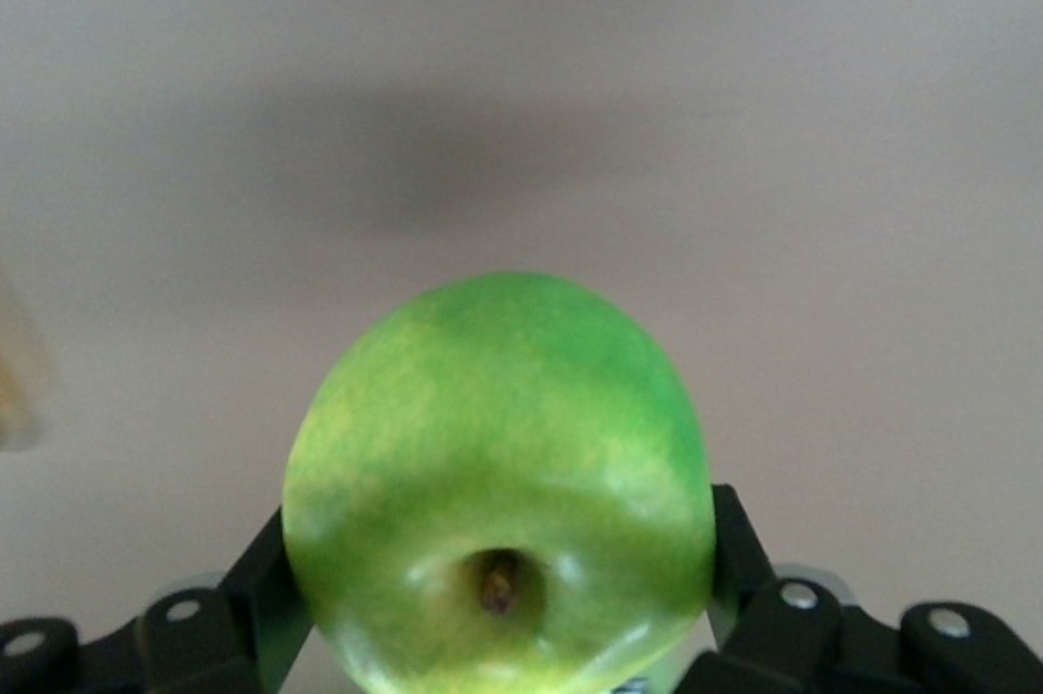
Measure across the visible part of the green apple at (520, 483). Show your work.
Real size ≈ 7.2 cm
Endpoints: (285, 483), (710, 483)
Size in the image = 710 − 285 = 425 px
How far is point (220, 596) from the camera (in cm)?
11.2
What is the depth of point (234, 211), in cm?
42.9
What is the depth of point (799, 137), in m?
0.377
